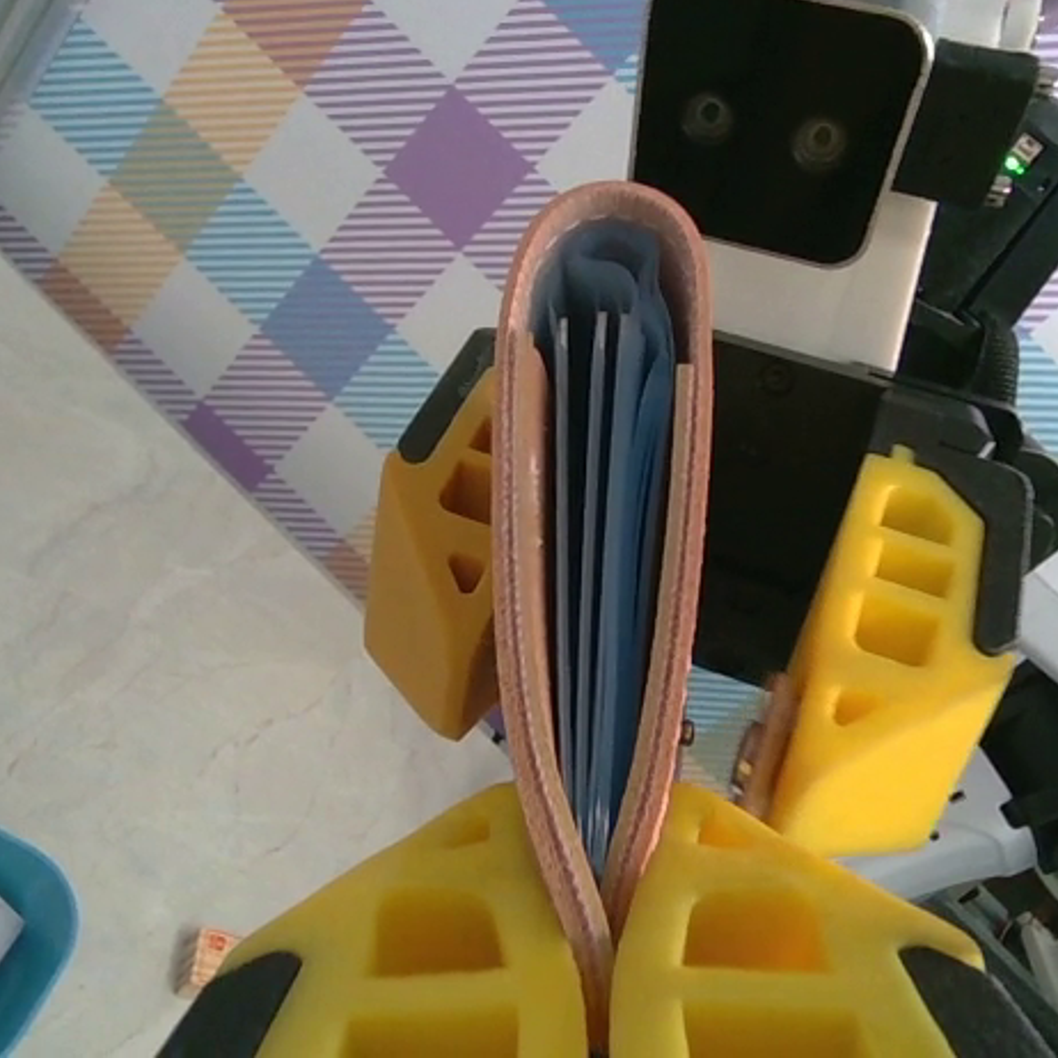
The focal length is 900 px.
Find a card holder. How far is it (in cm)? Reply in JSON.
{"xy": [603, 415], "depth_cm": 8.2}
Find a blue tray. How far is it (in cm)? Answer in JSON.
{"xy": [17, 869], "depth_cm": 38.2}
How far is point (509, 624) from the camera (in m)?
0.070
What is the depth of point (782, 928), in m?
0.069
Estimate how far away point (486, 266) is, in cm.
72.6
